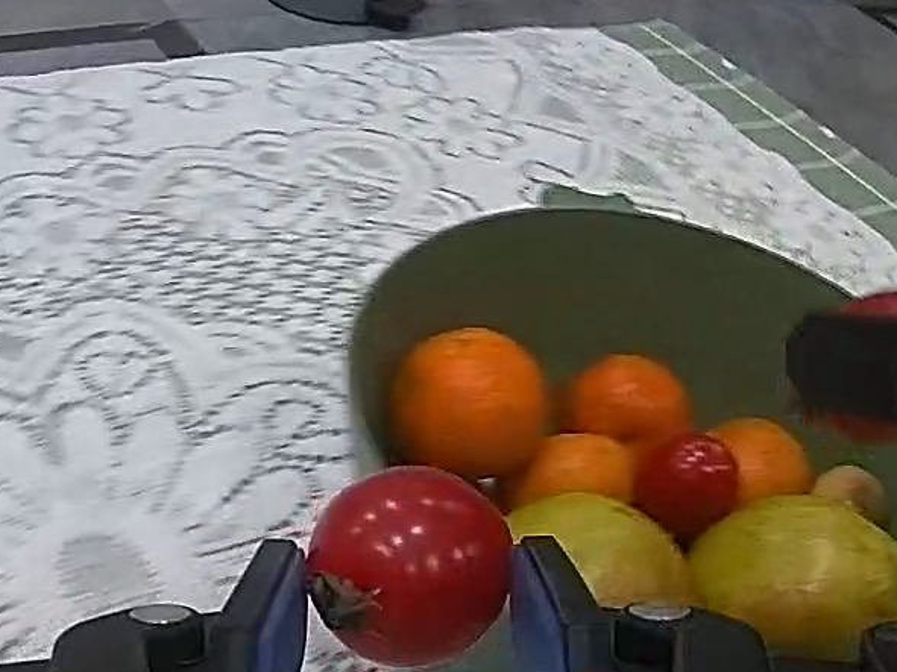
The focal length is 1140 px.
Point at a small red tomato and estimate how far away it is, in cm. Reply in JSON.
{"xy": [410, 546], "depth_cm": 15.0}
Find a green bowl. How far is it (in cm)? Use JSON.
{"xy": [595, 279], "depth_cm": 38.5}
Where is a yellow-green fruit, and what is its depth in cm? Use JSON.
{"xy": [806, 574], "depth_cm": 29.1}
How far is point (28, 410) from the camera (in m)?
0.365
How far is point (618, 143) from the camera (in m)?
0.613
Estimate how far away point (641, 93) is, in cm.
68.2
